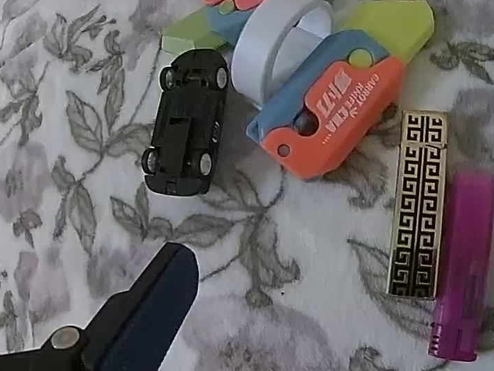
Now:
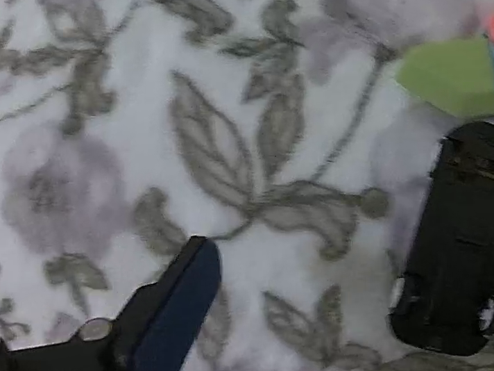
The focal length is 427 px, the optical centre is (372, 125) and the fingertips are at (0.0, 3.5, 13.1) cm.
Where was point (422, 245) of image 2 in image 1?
[158, 129]
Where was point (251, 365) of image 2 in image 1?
[107, 248]
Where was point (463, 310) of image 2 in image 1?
[178, 161]
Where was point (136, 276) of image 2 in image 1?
[53, 209]
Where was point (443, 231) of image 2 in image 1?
[165, 117]
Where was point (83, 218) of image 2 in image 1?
[30, 188]
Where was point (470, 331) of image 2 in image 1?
[187, 175]
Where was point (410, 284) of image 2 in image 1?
[155, 155]
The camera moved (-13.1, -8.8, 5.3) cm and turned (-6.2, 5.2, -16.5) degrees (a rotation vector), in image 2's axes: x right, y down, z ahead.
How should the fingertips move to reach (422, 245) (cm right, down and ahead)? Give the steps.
Match in image 1: (158, 129)
Lens distortion: too large to triangulate
Depth ≈ 12.6 cm
Right of the camera = (x - centre x) * depth / focal length = (422 - 372) * 12.6 / 427 = 1.5 cm
Down from the camera = (y - centre y) * depth / focal length = (245 - 125) * 12.6 / 427 = 3.5 cm
Offset = (right, down, depth) - fingertips = (1.5, 3.5, 12.6) - (0.0, 3.5, 13.1) = (1.5, 0.0, -0.5) cm
If I closed now, would that point be between the fingertips? yes
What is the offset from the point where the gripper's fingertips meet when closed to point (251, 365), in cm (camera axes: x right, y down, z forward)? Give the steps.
Match in image 1: (107, 248)
Lens distortion: too large to triangulate
Depth ≈ 13.4 cm
Right of the camera ≈ -4.4 cm
Down from the camera ≈ 8.7 cm
Offset = (right, down, depth) - fingertips = (-4.4, 8.7, 13.4) - (0.0, 3.5, 13.1) = (-4.4, 5.2, 0.3) cm
If I closed now, would that point be between the fingertips? no
